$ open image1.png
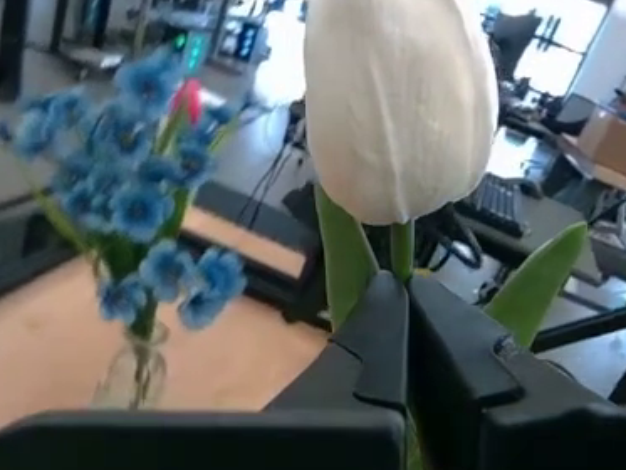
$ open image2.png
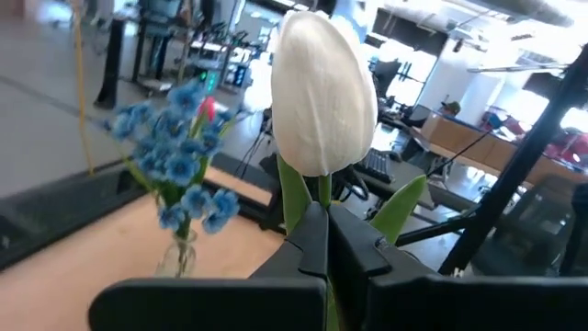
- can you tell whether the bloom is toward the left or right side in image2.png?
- Left
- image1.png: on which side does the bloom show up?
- Left
